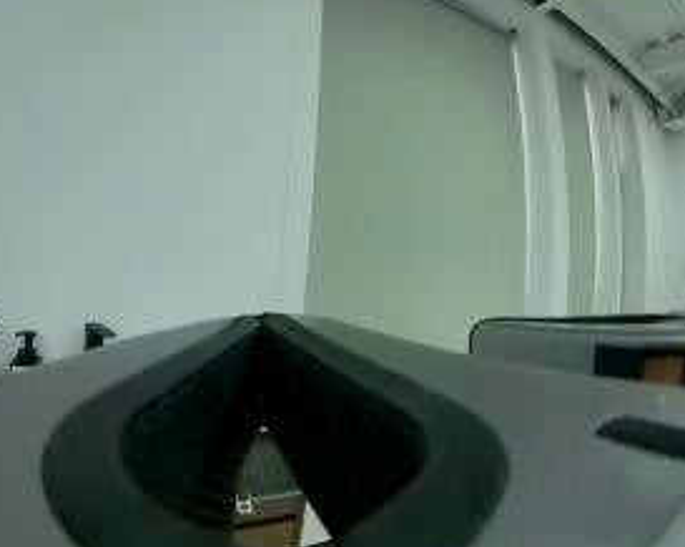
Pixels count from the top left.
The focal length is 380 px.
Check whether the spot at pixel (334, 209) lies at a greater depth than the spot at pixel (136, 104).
yep

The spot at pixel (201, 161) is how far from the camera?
0.976 metres, roughly.

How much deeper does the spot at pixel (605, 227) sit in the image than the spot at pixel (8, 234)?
It's 2.036 metres farther away.

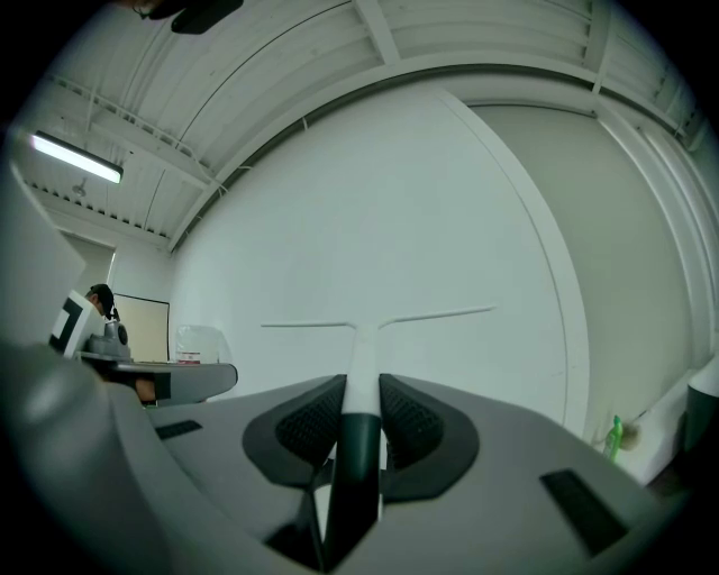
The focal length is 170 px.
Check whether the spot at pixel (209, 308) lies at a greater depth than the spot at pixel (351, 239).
yep

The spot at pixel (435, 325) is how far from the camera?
0.431 metres, roughly.

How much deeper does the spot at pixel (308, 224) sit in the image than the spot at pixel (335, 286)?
It's 0.121 metres farther away.

